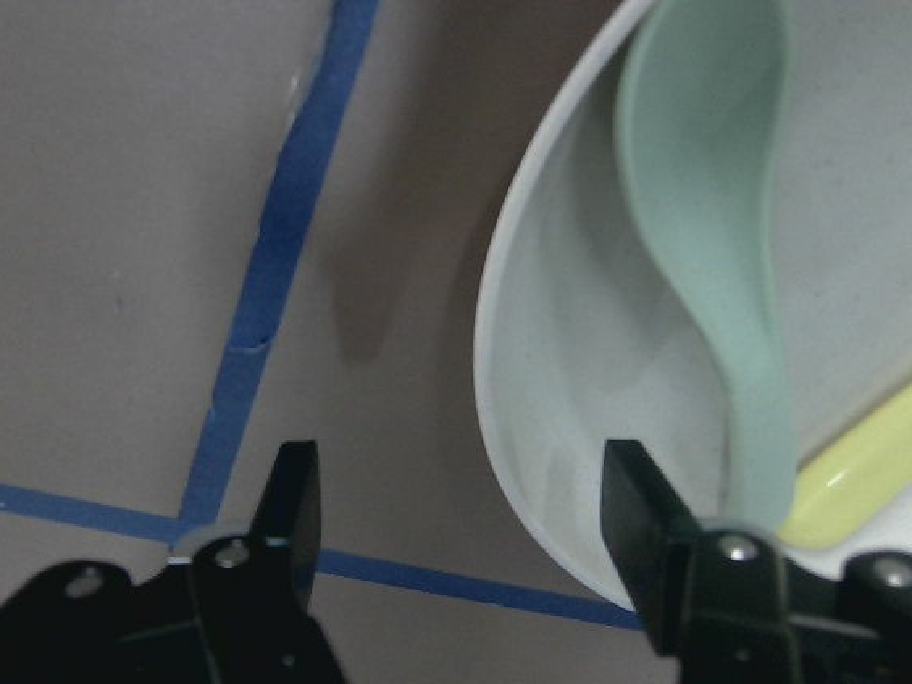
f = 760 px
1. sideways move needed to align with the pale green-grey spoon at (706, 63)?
right by 0.043 metres
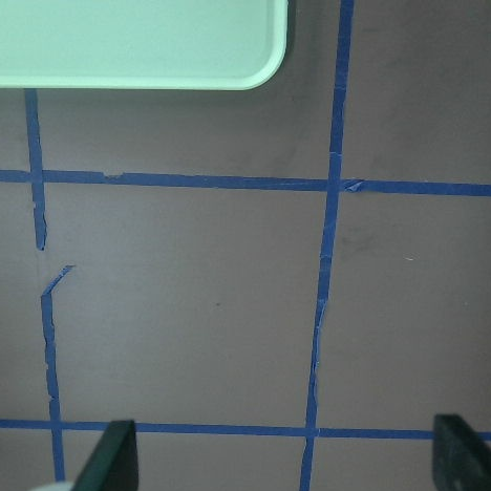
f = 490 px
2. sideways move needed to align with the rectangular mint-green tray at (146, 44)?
left by 0.088 metres
